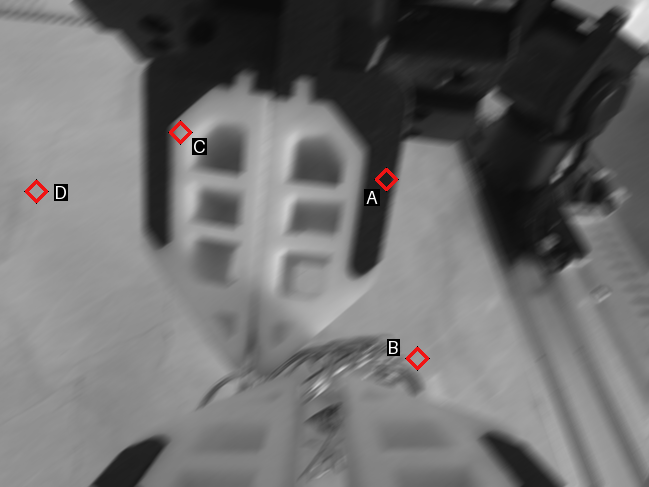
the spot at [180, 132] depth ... 0.078m
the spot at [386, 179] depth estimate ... 0.076m
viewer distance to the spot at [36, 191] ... 0.324m
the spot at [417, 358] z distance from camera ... 0.258m
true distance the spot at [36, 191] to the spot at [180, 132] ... 0.321m
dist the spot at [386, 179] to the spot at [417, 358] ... 0.207m
